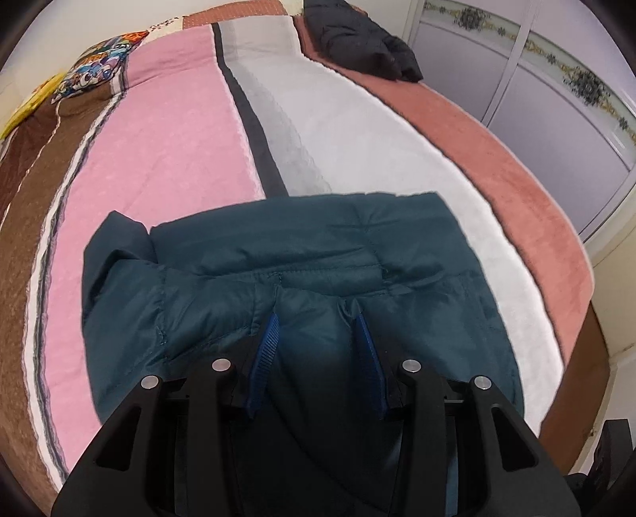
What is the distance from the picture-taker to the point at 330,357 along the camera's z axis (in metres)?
0.112

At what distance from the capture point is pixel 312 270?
0.144 metres

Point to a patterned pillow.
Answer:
(95, 75)

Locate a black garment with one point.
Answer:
[357, 35]

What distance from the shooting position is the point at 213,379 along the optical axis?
0.208ft

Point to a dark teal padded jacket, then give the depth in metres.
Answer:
(301,271), 0.143 metres

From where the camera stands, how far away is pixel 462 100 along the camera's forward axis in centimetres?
102.9

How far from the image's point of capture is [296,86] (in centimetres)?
47.6

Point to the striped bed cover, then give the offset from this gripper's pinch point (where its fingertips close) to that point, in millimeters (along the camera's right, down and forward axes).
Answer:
(167, 131), offset (-269, -269, 208)

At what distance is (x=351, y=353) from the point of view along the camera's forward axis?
0.114 m

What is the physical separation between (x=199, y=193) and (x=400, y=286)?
0.252 m

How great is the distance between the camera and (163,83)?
0.494 m

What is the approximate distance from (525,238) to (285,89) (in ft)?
1.896

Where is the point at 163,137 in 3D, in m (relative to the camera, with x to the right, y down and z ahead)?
(-0.268, -0.217, 0.329)

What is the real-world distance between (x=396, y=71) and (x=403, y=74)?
0.052 m

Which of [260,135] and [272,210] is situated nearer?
[272,210]

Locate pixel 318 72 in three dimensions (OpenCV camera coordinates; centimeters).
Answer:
(0.4, -55.8, 57.0)

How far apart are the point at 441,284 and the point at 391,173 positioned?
23.8 centimetres

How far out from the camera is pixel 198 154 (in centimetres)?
30.8

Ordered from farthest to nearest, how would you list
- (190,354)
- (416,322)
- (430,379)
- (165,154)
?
(165,154)
(416,322)
(190,354)
(430,379)

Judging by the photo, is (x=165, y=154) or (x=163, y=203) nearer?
(x=163, y=203)
